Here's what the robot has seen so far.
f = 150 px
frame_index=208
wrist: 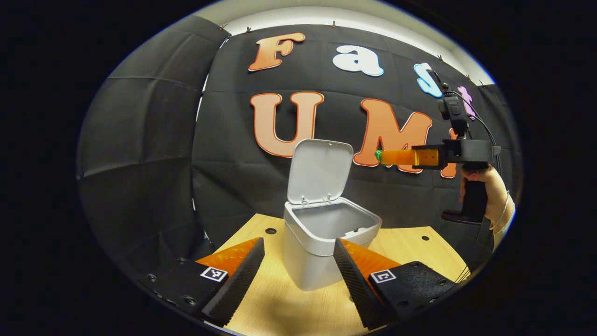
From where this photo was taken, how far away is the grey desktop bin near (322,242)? roughly 0.255 m
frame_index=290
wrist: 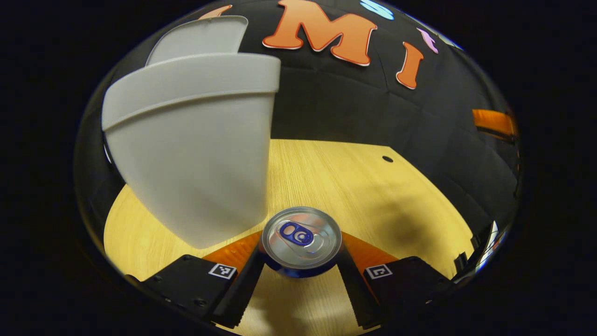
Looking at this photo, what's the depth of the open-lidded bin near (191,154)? roughly 0.120 m
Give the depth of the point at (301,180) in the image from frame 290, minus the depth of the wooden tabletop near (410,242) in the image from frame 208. -0.133 m
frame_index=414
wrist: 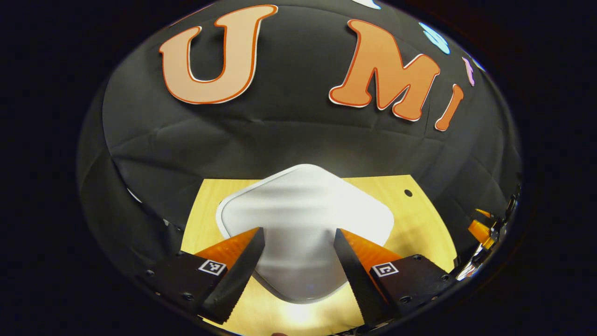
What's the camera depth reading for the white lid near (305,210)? roughly 0.222 m
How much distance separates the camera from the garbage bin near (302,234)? roughly 0.186 m
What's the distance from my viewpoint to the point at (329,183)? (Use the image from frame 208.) roughly 0.477 m
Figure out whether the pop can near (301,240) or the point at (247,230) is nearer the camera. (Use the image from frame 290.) the pop can near (301,240)
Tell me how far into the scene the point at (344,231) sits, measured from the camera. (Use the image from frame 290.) roughly 0.288 m
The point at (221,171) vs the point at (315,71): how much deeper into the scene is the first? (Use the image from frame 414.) roughly 0.311 m
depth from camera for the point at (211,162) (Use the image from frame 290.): roughly 0.142 m
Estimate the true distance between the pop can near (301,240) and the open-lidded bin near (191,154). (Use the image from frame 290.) roughly 0.136 m
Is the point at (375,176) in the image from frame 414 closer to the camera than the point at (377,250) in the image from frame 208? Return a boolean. false
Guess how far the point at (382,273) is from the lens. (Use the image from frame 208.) roughly 0.062 m
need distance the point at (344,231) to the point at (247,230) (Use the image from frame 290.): roughly 0.201 m
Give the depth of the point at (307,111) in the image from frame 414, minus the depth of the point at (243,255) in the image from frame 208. 0.264 m
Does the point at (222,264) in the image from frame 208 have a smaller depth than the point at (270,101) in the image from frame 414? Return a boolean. true
